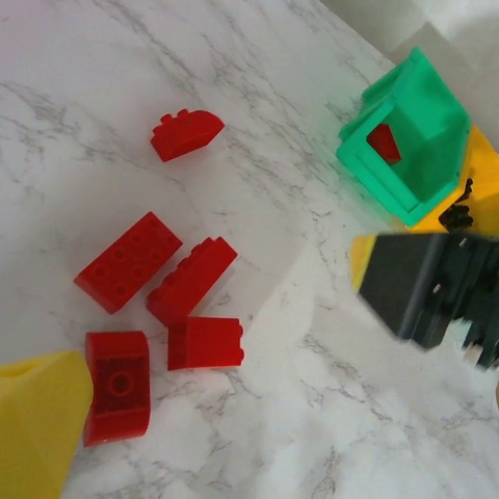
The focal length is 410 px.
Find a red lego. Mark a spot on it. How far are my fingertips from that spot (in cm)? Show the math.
Where the fingertips would meet: pixel (293, 374), depth ~ 9.5 cm
Red lego: pixel (111, 280), depth ~ 24.4 cm
Forward = object depth - fingertip depth = 24.4 - 9.5 = 14.9 cm
Right of the fingertips ~ -10.8 cm
Down from the fingertips ~ -1.0 cm
Total distance = sqrt(forward**2 + right**2 + down**2) = sqrt(14.9**2 + (-10.8)**2 + (-1.0)**2) = 18.4 cm
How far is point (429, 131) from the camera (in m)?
0.540
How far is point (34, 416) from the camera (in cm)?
7.3
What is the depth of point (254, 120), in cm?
38.8
